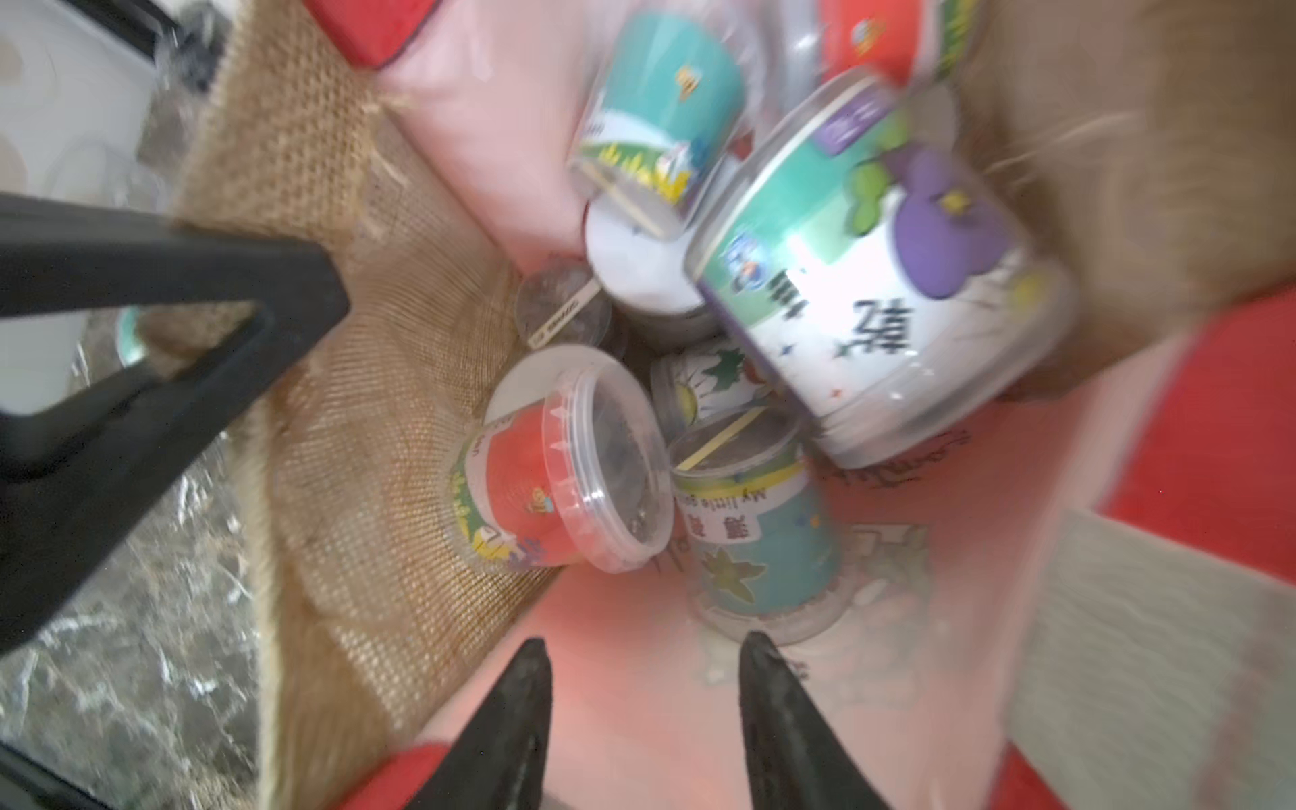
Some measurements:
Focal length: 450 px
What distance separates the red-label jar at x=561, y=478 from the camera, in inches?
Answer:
Its depth is about 5.4 in.
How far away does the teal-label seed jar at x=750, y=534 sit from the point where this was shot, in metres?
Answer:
The teal-label seed jar at x=750, y=534 sits about 0.157 m away.
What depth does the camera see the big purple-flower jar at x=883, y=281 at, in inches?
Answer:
Its depth is about 4.7 in.
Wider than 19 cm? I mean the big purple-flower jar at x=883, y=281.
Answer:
no
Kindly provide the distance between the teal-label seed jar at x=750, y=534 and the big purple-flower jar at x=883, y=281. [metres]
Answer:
That's roughly 0.086 m.
